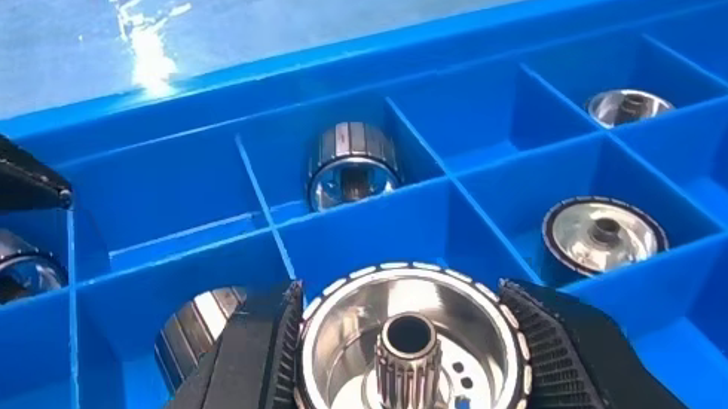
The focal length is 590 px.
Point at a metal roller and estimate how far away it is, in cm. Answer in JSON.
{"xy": [413, 390], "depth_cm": 8.1}
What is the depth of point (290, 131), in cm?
19.3
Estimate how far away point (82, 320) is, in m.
0.147
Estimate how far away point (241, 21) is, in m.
0.356
